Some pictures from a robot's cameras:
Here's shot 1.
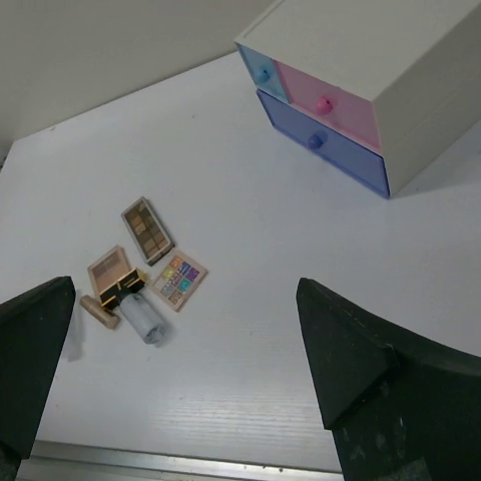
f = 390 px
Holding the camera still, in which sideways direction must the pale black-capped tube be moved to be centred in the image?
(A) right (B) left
(A) right
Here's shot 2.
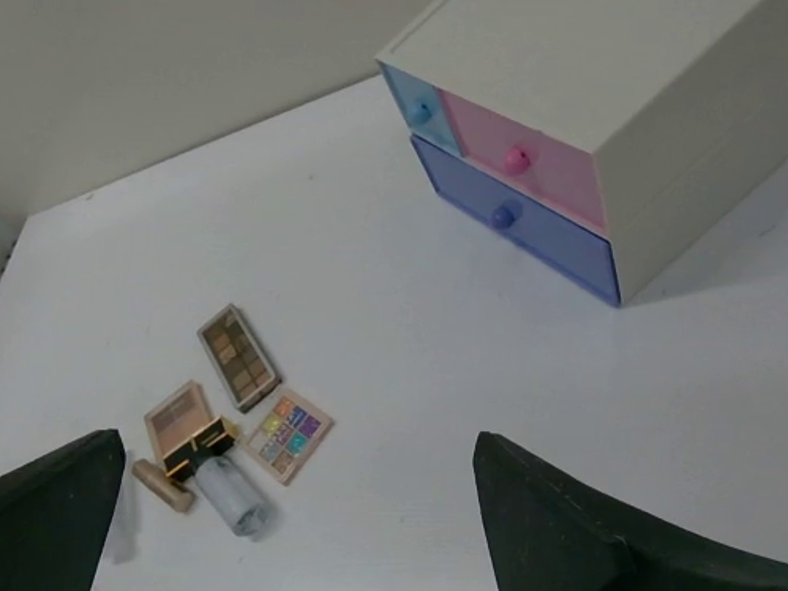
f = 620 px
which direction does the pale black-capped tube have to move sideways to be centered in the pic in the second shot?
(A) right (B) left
(A) right
